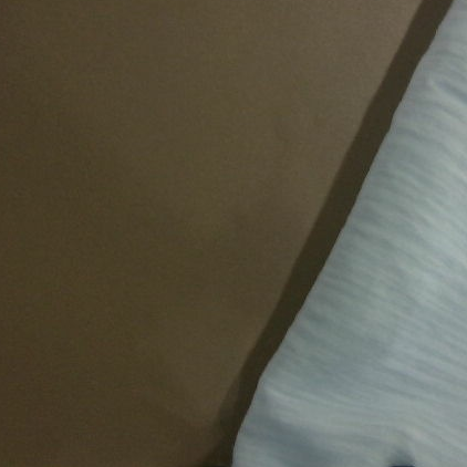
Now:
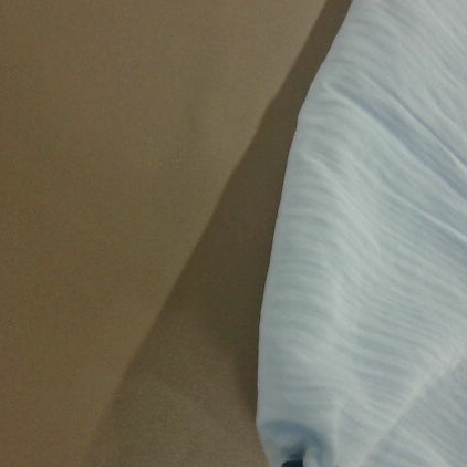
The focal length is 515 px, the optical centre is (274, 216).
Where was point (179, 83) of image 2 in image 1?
[268, 80]
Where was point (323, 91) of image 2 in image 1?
[427, 89]
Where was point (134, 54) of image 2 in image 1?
[218, 47]
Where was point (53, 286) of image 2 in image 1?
[124, 311]
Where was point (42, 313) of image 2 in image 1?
[112, 343]
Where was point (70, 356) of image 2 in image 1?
[141, 392]
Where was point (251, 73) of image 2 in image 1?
[347, 68]
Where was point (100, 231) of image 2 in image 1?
[177, 250]
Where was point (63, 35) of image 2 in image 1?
[141, 25]
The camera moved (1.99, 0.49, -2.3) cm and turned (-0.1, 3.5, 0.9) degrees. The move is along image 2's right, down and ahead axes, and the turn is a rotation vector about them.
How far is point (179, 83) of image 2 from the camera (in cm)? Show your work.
In image 1: (268, 80)
Lens distortion: small
Corrected for the turn = (268, 80) rotated by (0.1, -3.5, -0.9) degrees = (234, 79)
Disparity in x = 234 - 179 = 55 px
Pixels from centre = 234 - 274 = -40 px
Depth = (focal length × move right - pixels from centre × move ahead) / disparity = (515 × 1.99 - (-40) × (-2.3)) / 55 = (1024.85 - 92) / 55 = 932.85 / 55 = 17.0 cm
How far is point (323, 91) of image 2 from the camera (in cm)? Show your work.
In image 1: (427, 89)
Lens distortion: small
Corrected for the turn = (427, 89) rotated by (0.1, -3.5, -0.9) degrees = (391, 88)
Disparity in x = 391 - 323 = 68 px
Pixels from centre = 391 - 274 = 117 px
Depth = (focal length × move right - pixels from centre × move ahead) / disparity = (515 × 1.99 - 117 × (-2.3)) / 68 = (1024.85 - (-269.1)) / 68 = 1293.95 / 68 = 19.0 cm
